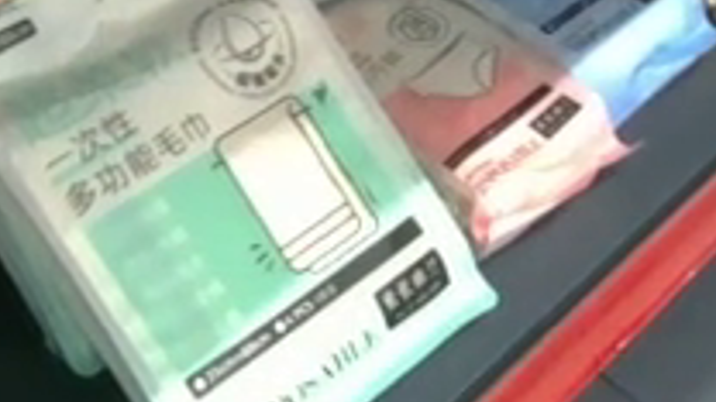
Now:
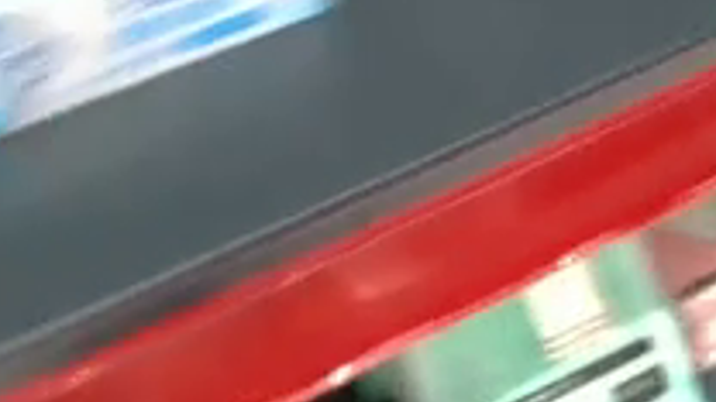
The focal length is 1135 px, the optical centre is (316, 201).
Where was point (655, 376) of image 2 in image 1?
[429, 267]
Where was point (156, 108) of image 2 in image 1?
out of view
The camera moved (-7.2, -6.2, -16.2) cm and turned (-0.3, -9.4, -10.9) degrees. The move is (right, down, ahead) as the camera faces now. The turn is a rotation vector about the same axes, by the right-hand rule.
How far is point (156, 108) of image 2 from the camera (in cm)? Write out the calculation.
Same point in image 1: out of view, so can't triangulate
Depth ≈ 33.4 cm
